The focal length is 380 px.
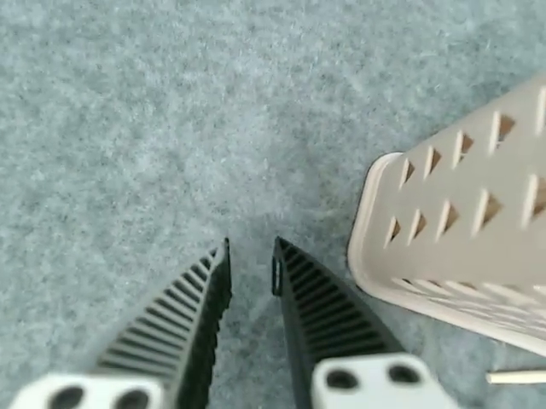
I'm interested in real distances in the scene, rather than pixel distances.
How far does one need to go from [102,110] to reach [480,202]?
0.138 m

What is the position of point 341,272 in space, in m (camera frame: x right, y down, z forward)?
(0.030, 0.027, 0.161)

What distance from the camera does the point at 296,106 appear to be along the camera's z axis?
17.1 centimetres

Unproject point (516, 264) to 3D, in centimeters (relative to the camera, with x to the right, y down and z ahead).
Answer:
(5.4, 1.2, 8.5)

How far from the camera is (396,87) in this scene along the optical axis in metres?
0.183

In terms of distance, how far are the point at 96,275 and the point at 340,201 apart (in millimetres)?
102

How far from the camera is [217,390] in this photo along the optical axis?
144 millimetres

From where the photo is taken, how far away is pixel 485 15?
20.0 cm

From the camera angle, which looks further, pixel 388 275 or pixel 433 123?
pixel 433 123

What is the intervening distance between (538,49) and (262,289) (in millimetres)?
191

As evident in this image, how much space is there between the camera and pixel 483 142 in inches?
4.26

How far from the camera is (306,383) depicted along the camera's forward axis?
7.8 cm

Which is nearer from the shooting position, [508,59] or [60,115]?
[60,115]

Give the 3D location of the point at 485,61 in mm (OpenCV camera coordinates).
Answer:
(108, -74, 194)

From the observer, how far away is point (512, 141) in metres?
0.097

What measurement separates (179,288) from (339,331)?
0.146ft

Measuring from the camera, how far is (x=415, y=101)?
18.3cm

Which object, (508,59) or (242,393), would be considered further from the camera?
(508,59)

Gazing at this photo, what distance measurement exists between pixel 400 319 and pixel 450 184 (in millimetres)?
70

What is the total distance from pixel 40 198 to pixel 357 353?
4.94 inches

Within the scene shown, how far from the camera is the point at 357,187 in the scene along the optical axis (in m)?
0.170
